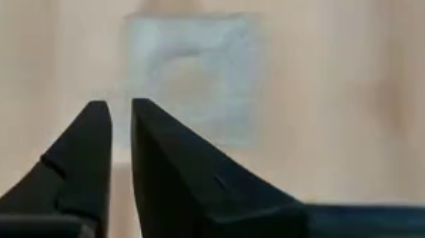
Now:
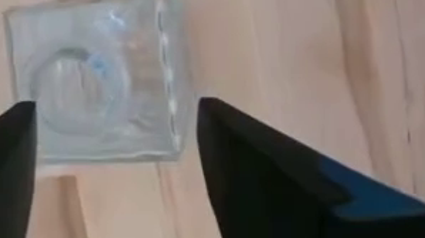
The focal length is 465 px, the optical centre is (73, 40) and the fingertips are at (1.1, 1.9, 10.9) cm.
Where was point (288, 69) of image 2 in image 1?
[337, 100]
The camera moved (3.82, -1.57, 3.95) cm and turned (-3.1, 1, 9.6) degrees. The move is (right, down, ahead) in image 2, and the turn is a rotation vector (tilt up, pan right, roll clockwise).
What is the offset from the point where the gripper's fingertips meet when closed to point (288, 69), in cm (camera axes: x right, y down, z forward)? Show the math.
Same point in image 1: (337, 100)
Lens distortion: small
Corrected for the turn = (337, 100) rotated by (3.1, -1, -9.6) degrees = (330, 31)
Parallax in x = 330 - 288 = 42 px
Pixels from centre = 330 - 73 = 257 px
Depth = (focal length * move right - pixels from centre * move ahead) / parallax = (465 * 3.82 - 257 * 3.95) / 42 = (1776.3 - 1015.15) / 42 = 761.15 / 42 = 18.1 cm
Right of the camera = (x - centre x) * depth / focal length = (288 - 73) * 18.1 / 465 = 8.4 cm
Down from the camera = (y - centre y) * depth / focal length = (69 - 40) * 18.1 / 465 = 1.1 cm
From the fingertips = (right, down, depth) - fingertips = (8.4, 1.1, 18.1) - (1.1, 1.9, 10.9) = (7.3, -0.8, 7.2) cm
Between the fingers? no
